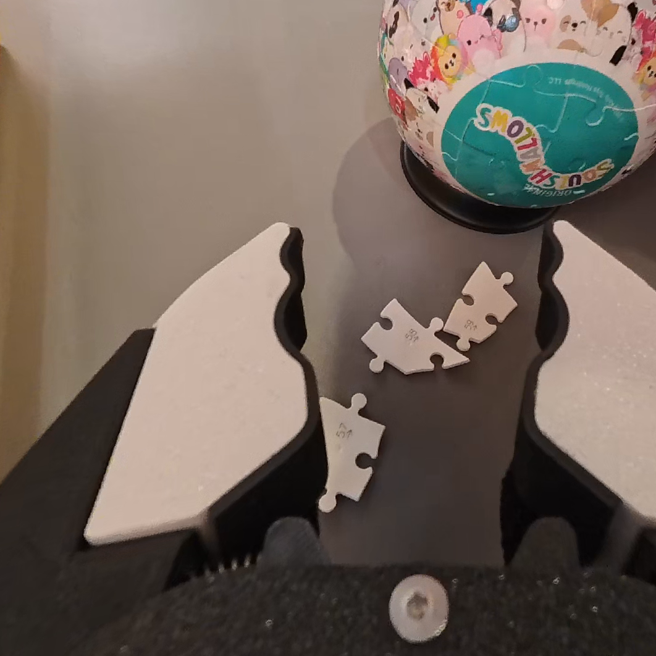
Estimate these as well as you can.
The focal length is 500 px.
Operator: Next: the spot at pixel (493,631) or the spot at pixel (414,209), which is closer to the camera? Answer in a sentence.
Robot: Of the spot at pixel (493,631) and the spot at pixel (414,209), the one in front from the camera's view is the spot at pixel (493,631).
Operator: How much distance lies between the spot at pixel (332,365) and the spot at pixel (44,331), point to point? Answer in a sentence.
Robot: A string stretched from the spot at pixel (332,365) to the spot at pixel (44,331) would measure 10.3 cm.
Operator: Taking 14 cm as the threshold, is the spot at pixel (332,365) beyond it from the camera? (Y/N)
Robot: Y.
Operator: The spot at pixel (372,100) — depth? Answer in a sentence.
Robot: In camera coordinates, the spot at pixel (372,100) has a depth of 26.4 cm.
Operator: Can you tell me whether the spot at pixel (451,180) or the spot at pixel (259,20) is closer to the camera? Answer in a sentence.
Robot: Of the two, the spot at pixel (451,180) and the spot at pixel (259,20), the one nearest the camera is the spot at pixel (451,180).
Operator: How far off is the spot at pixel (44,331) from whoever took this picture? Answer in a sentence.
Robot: The camera sees the spot at pixel (44,331) at a depth of 20.5 cm.
